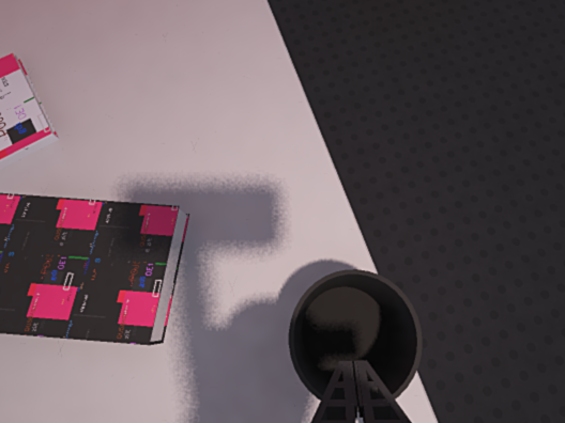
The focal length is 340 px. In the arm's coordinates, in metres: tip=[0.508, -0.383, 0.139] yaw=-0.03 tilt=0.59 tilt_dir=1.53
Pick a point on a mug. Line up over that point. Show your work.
Mug: at (354, 330)
Spot straight below the gripper: (334, 337)
Offset right in the picture ≈ 0.018 m
Offset up in the picture ≈ 0.006 m
Picture right, in the arm's axes = (cos(yaw), sin(yaw)) = (cos(-0.03), sin(-0.03)) = (1.000, -0.030)
Picture up, in the arm's axes = (-sin(yaw), cos(yaw)) = (0.030, 1.000)
Move = offset right × picture right + offset up × picture up = 0.018 × (1.000, -0.030) + 0.006 × (0.030, 1.000) = (0.018, 0.005) m
Target = tip + move = (0.508, -0.383) + (0.018, 0.005) = (0.526, -0.378) m
Distance to move = √(0.018² + 0.005²) = 0.019 m
Lined up before moving (within 0.02 m)? 0.019 < 0.02, so yes
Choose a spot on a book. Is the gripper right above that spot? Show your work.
Book: at (79, 267)
Spot straight below the gripper: (334, 337)
Offset right in the picture ≈ -0.219 m
Offset up in the picture ≈ 0.058 m
Picture right, in the arm's axes = (cos(yaw), sin(yaw)) = (cos(-0.03), sin(-0.03)) = (1.000, -0.030)
Picture up, in the arm's axes = (-sin(yaw), cos(yaw)) = (0.030, 1.000)
Move = offset right × picture right + offset up × picture up = -0.219 × (1.000, -0.030) + 0.058 × (0.030, 1.000) = (-0.217, 0.065) m
Target = tip + move = (0.508, -0.383) + (-0.217, 0.065) = (0.291, -0.318) m
Distance to move = √((-0.217)² + 0.065²) = 0.227 m
Lined up (within 0.02 m)? 0.227 ≥ 0.02, so no
